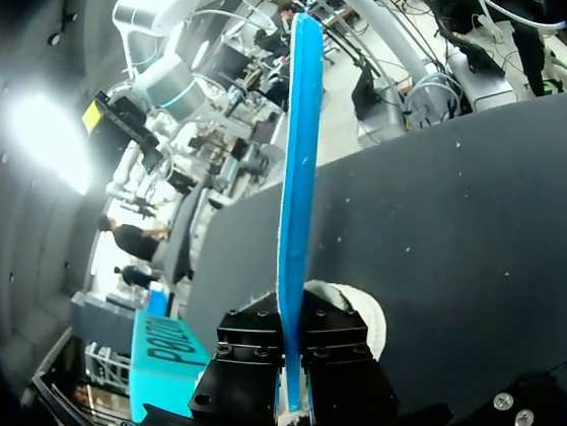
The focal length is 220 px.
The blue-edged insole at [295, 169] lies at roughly 6.9 centimetres from the camera.
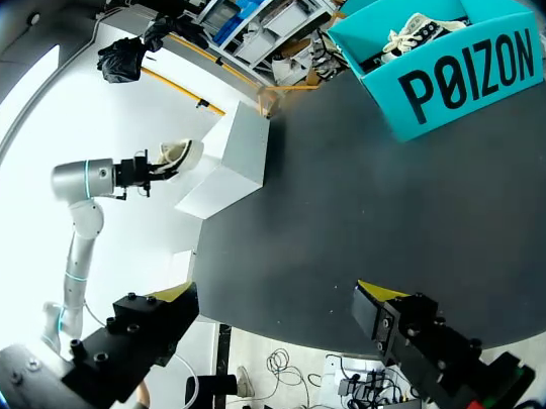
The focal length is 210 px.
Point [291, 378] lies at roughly 101.3 centimetres from the camera.
